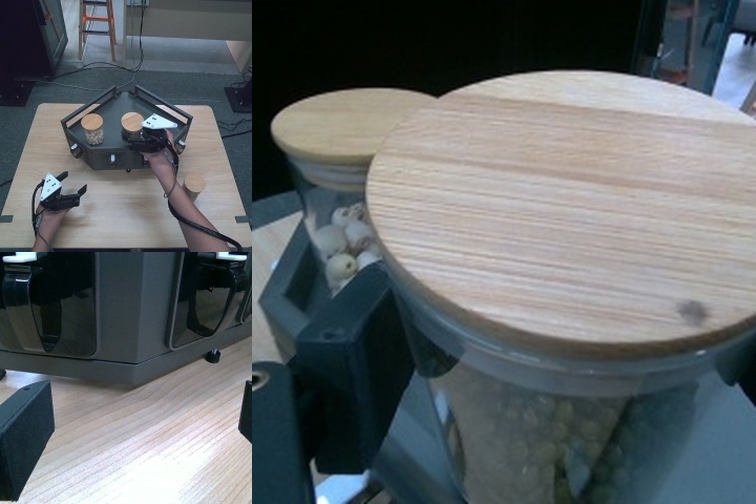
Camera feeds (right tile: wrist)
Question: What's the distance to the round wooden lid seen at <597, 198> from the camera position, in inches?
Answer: Looks like 2.6 inches.

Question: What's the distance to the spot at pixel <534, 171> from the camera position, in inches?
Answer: Looks like 2.8 inches.

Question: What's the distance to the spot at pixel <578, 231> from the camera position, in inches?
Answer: Looks like 2.4 inches.

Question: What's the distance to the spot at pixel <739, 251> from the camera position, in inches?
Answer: Looks like 2.3 inches.

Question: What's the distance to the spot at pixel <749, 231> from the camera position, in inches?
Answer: Looks like 2.4 inches.

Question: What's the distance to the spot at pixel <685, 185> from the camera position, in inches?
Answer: Looks like 2.7 inches.

